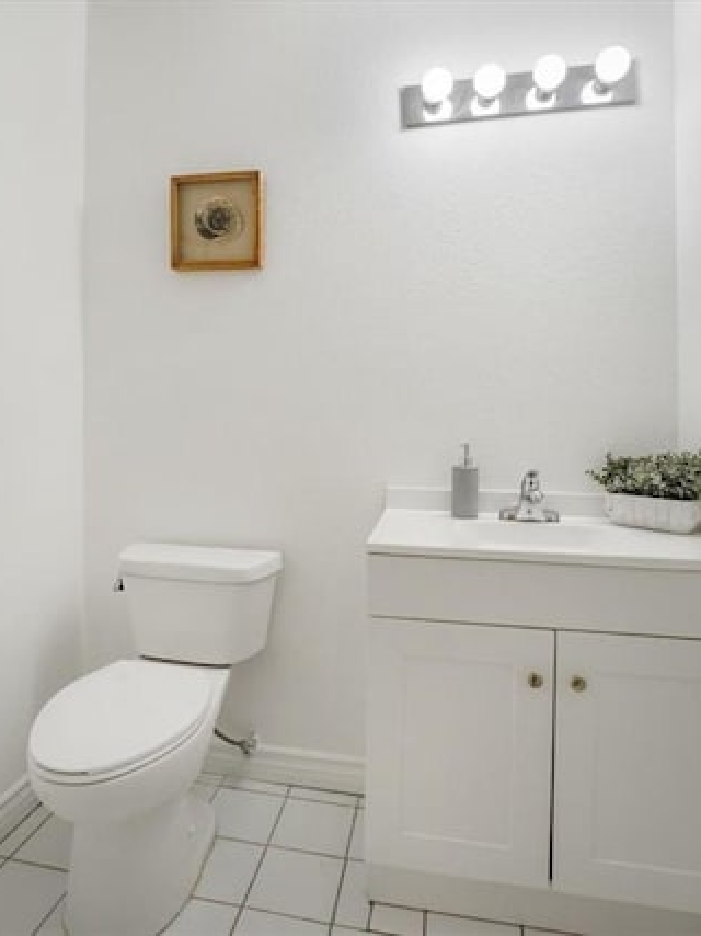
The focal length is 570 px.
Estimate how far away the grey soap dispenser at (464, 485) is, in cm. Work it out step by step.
Opposite edges: (465, 442), (464, 519)
Actual span ~ 20.5 cm
Span in pixels = sqrt((465 - 464)**2 + (519 - 442)**2) = 77 px
Distance = focal length * actual span / span in pixels = 570 * 20.5 / 77 = 151.8 cm
